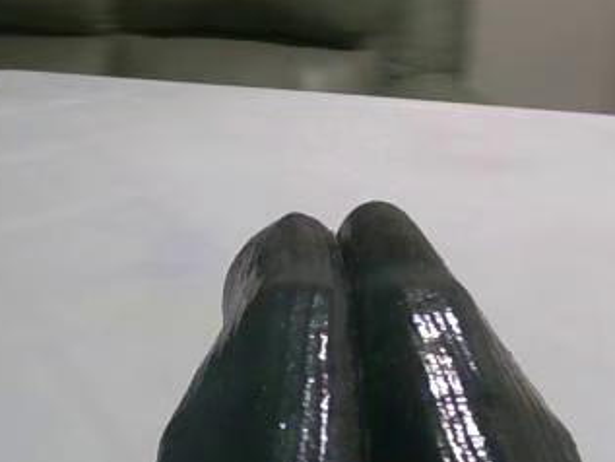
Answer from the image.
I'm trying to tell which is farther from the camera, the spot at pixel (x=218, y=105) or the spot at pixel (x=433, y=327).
spot at pixel (x=218, y=105)

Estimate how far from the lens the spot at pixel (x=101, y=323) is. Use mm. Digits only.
333

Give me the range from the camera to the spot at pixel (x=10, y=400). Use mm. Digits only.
279

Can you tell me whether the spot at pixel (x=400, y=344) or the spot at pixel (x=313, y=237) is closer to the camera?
spot at pixel (x=400, y=344)

